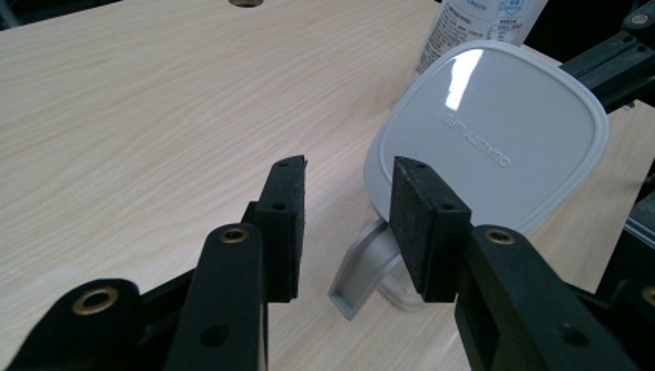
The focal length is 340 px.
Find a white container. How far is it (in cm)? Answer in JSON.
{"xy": [470, 19], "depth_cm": 25.2}
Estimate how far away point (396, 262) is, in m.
0.159
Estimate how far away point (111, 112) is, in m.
0.315
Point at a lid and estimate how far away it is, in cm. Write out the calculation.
Pixel: (496, 119)
Endpoints: (406, 94), (555, 205)
Apparent size = √((555 − 406)² + (205 − 94)²) = 186 px
Real size ≈ 8.6 cm
Distance = focal length × real size / apparent size = 340 × 8.6 / 186 = 15.7 cm
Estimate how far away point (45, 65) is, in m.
0.343
